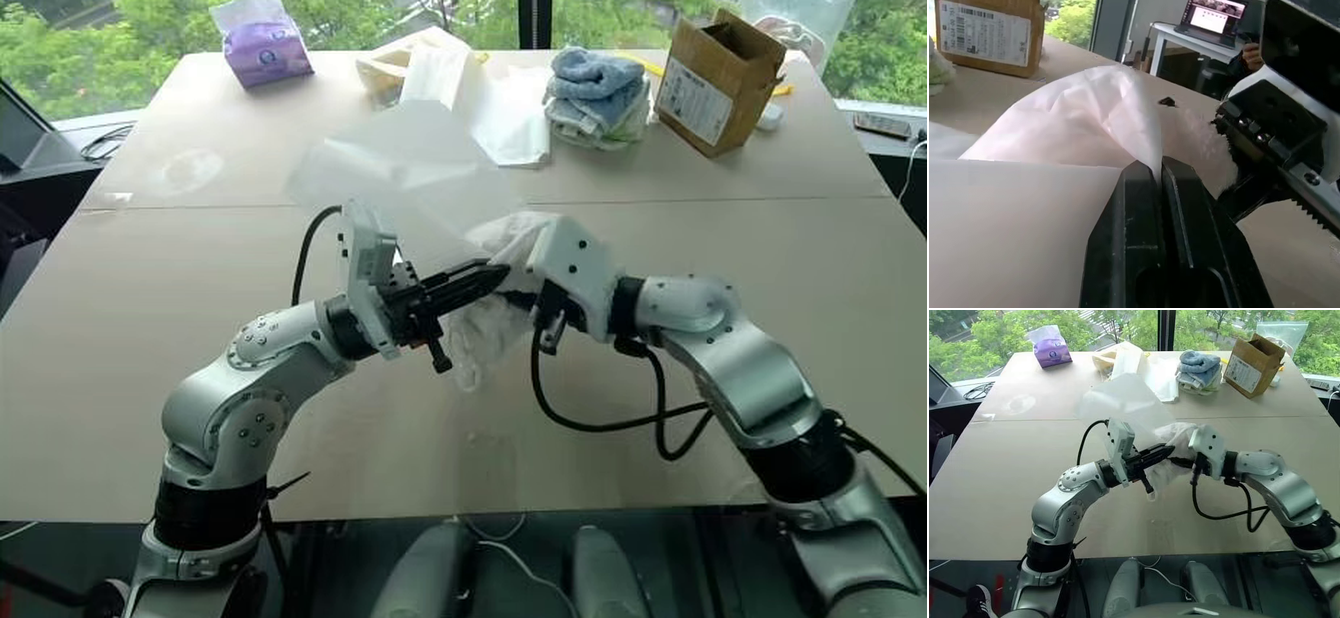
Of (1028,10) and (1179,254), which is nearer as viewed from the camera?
(1179,254)

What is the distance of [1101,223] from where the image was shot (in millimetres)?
69

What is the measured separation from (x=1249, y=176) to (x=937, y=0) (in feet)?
1.588

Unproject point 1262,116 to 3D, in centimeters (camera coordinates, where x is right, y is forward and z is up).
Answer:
(5.9, 14.9, 1.7)

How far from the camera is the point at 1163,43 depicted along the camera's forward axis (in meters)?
1.009

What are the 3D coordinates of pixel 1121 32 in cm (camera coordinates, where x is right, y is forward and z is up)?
(-4.5, 105.1, 40.2)

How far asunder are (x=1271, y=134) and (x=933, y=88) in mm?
395

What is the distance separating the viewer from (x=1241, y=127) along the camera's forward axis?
15.1cm

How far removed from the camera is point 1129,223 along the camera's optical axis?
0.065 metres

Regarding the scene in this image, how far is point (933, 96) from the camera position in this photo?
38.0 cm

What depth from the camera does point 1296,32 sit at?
10.9 cm

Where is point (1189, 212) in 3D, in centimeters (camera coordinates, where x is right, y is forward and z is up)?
(1.1, 6.7, -1.2)

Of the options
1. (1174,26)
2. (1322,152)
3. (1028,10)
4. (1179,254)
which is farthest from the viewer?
(1174,26)

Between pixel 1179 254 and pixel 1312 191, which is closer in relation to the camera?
pixel 1179 254

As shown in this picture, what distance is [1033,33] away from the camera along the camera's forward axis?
457 mm

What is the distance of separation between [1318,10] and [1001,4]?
0.435 m

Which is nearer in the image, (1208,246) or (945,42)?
(1208,246)

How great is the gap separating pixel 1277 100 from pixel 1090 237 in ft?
0.370

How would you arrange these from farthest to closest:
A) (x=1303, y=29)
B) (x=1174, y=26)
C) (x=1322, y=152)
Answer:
(x=1174, y=26) → (x=1322, y=152) → (x=1303, y=29)

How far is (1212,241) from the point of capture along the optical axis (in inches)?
2.47

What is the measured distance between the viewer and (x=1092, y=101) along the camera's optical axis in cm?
11.6

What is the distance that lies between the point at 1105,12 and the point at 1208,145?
0.987 metres
